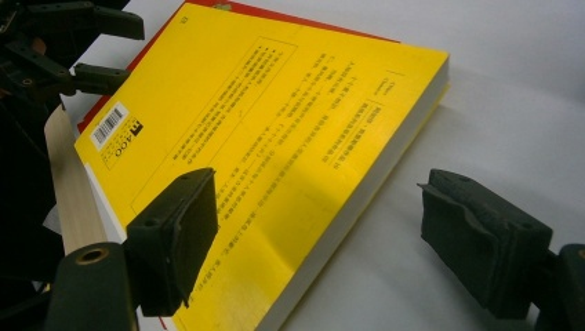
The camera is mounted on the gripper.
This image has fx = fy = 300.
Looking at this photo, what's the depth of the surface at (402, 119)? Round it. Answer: about 5in
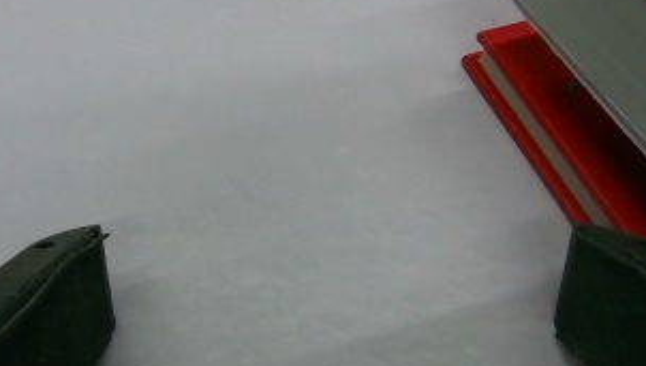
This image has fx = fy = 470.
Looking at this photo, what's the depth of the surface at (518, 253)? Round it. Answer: about 4in
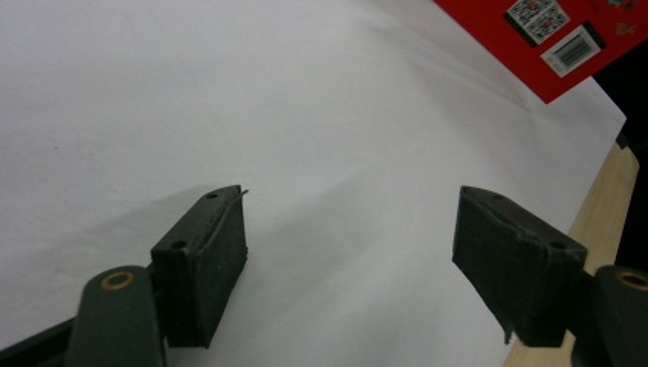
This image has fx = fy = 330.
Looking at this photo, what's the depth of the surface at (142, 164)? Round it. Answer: about 4in
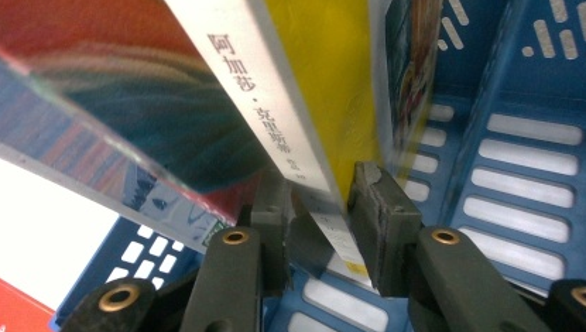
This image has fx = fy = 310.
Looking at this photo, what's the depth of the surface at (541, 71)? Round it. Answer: about 8in
